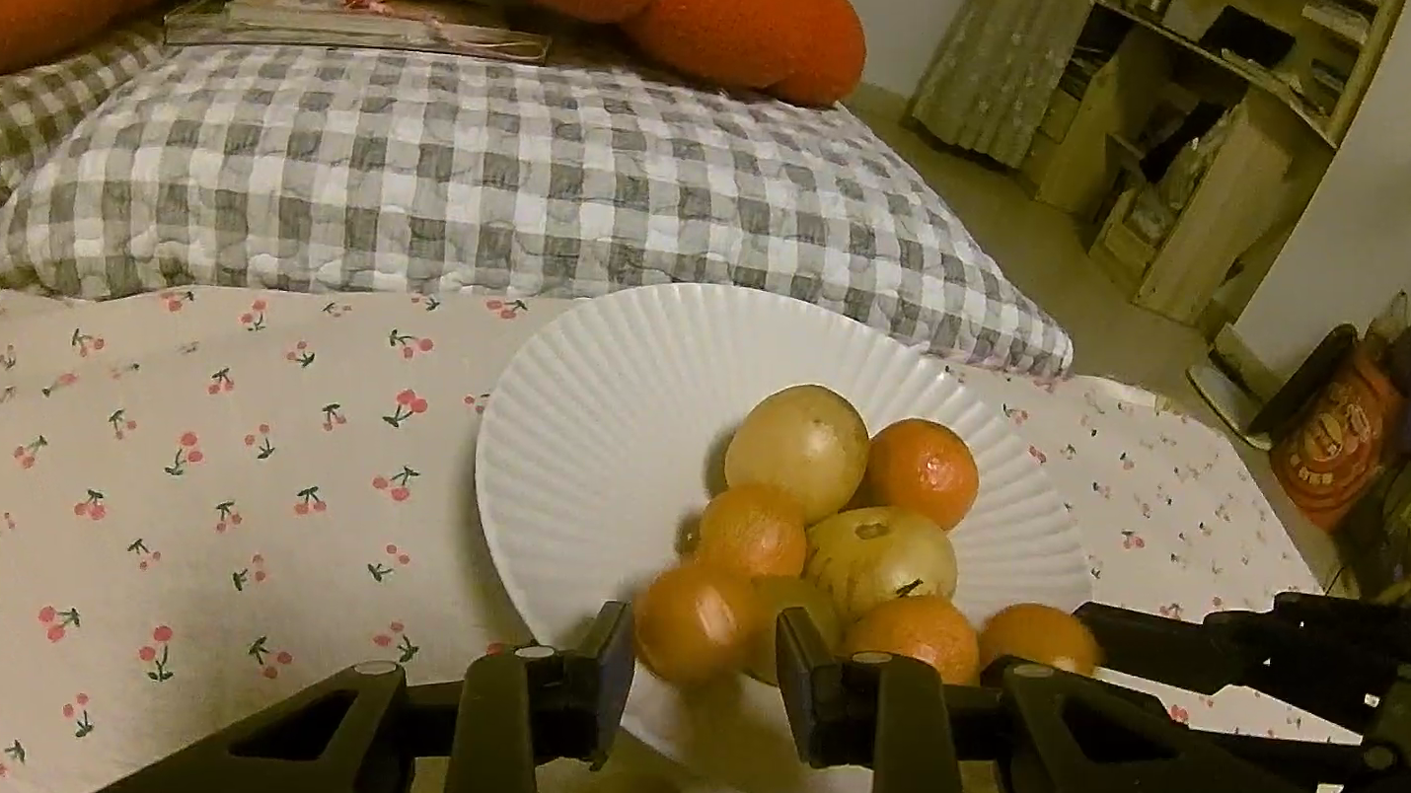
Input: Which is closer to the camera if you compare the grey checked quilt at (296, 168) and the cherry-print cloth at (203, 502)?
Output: the cherry-print cloth
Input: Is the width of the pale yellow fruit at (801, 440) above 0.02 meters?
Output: yep
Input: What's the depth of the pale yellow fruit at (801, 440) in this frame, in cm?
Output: 23.4 centimeters
